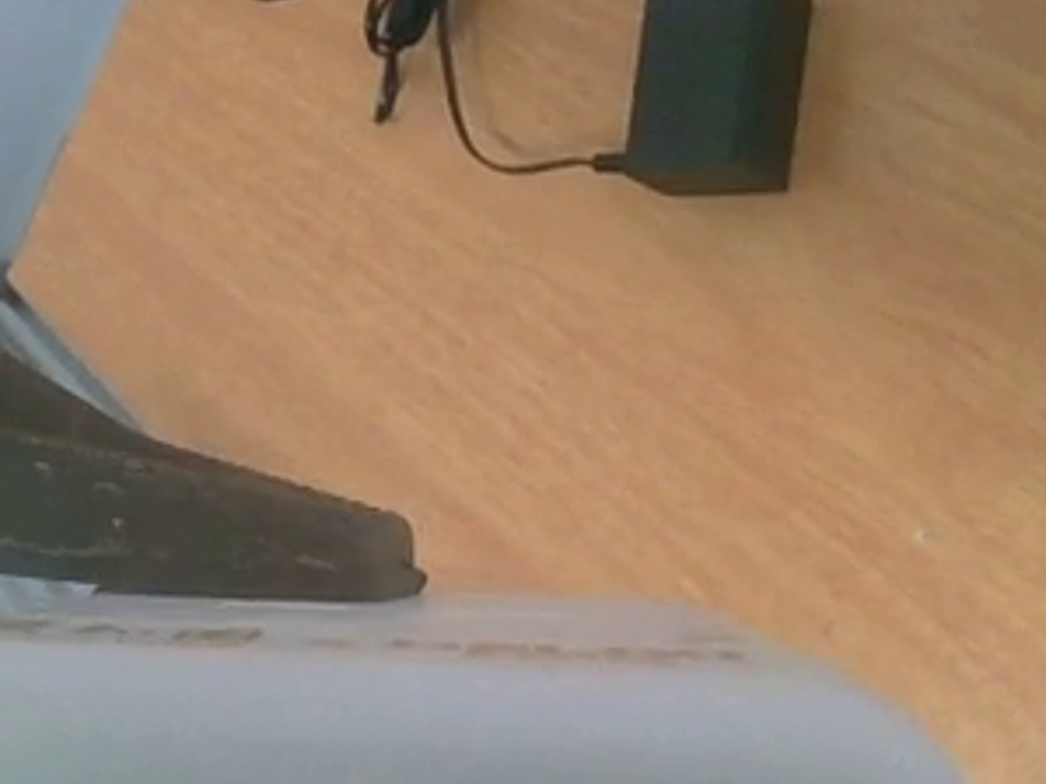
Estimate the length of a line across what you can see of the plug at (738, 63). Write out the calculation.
Physical span ~ 4.0 cm
Opposite edges: (640, 50), (802, 73)
Apparent span = sqrt((802 - 640)**2 + (73 - 50)**2) = 164 px
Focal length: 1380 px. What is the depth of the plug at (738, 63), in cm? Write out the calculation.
Depth = focal length * physical span / apparent span = 1380 * 4.0 / 164 = 33.7 cm
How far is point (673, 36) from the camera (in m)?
0.34
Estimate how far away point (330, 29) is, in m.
0.45
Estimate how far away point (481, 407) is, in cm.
39.7
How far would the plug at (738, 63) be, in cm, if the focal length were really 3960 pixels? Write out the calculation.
Depth = focal length * physical span / apparent span = 3960 * 4.0 / 164 = 96.6 cm
